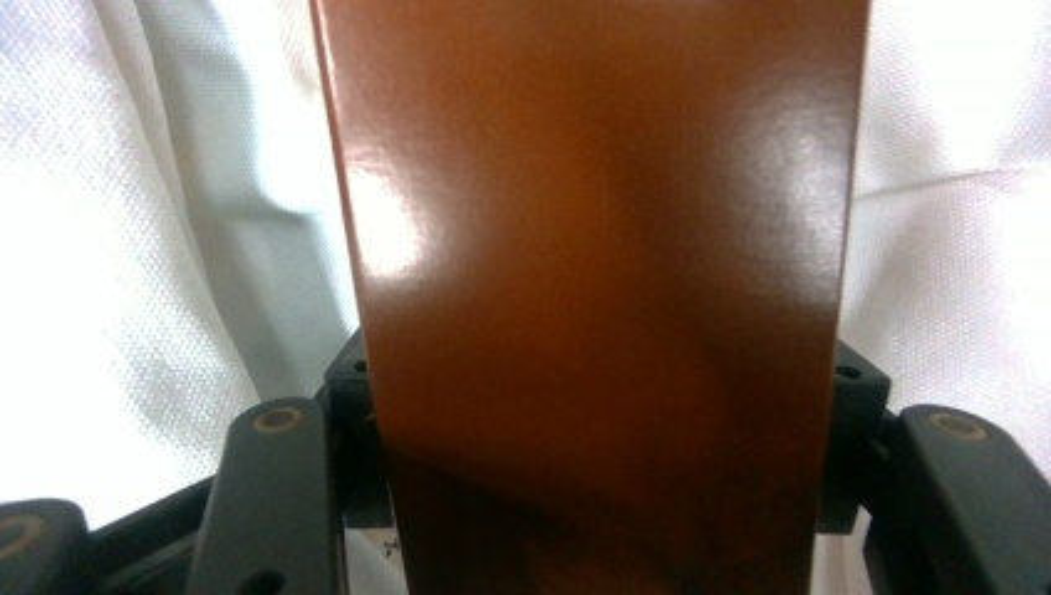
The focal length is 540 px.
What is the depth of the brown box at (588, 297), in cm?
6.1
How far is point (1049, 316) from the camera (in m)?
0.100
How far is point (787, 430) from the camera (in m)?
0.064
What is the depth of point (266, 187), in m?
0.115
